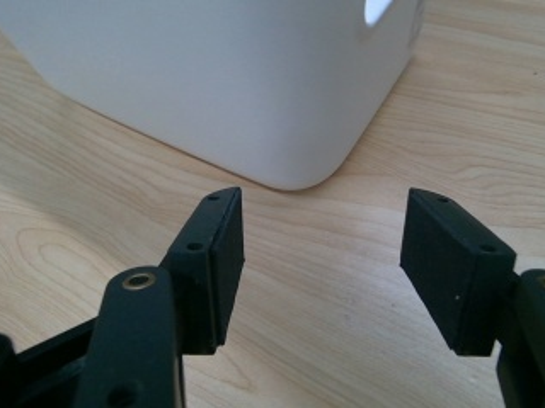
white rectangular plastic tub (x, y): (215, 84)
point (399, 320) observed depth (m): 0.168
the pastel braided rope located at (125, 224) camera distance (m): not visible
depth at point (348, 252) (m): 0.191
